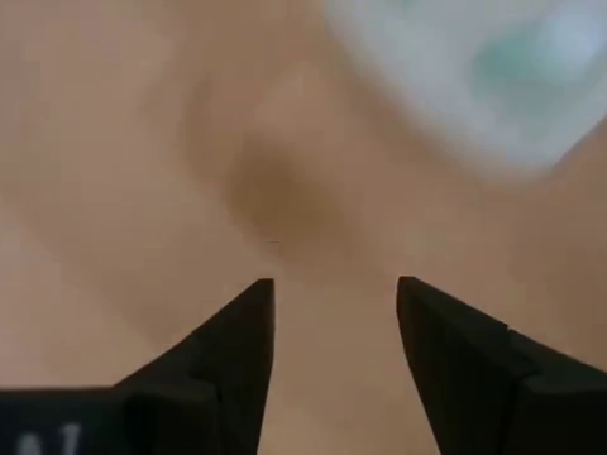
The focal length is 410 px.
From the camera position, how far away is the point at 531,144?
0.756 ft

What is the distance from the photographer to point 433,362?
3.43 inches

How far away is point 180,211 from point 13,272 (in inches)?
4.29

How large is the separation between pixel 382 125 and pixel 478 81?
0.191ft

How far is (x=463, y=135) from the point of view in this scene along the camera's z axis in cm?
23.0

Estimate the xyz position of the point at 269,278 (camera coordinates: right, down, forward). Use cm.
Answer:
(-1.9, 2.9, 23.6)

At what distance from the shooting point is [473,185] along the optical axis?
23.4 centimetres

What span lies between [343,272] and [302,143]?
0.078 m

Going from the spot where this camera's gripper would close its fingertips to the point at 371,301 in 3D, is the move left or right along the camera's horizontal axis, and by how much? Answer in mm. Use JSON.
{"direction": "right", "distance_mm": 29}

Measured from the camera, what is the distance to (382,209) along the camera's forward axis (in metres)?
0.236

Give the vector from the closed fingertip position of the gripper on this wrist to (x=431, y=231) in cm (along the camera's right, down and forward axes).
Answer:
(6.4, -1.6, 12.9)

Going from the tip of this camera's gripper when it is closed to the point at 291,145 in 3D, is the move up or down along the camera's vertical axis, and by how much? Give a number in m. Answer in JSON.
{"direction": "up", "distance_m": 0.065}

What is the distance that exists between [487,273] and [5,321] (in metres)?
0.292

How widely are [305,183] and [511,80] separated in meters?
0.128

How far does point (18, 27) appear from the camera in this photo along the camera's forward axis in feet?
0.740

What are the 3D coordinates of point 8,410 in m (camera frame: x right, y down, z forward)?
(-0.026, 0.016, 0.035)

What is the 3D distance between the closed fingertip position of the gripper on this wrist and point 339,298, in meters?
0.137

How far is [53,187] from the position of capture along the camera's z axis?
0.237 metres

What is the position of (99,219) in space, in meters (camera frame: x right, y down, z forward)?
(-0.120, -0.005, 0.240)

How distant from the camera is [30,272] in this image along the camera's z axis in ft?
0.801

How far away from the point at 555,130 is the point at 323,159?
0.436 ft

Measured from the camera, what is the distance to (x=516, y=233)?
237mm
